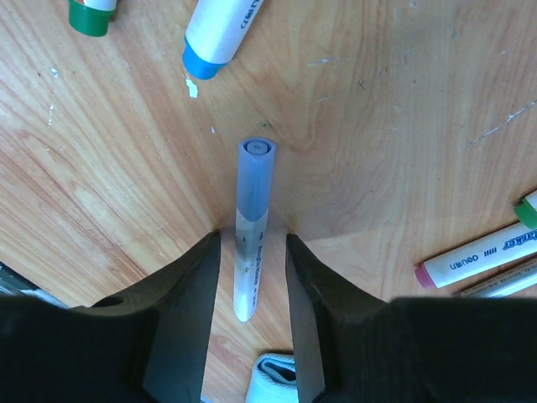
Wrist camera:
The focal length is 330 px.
depth of the pale blue cap @ (256, 150)
Tell me briefly.
=> 11cm from the camera.
How far off is the green cap @ (90, 21) from whoever took this picture? Tell me briefly.
=> About 8cm.
Width of the pale blue cap @ (256, 150) greater than 2.3cm?
=> no
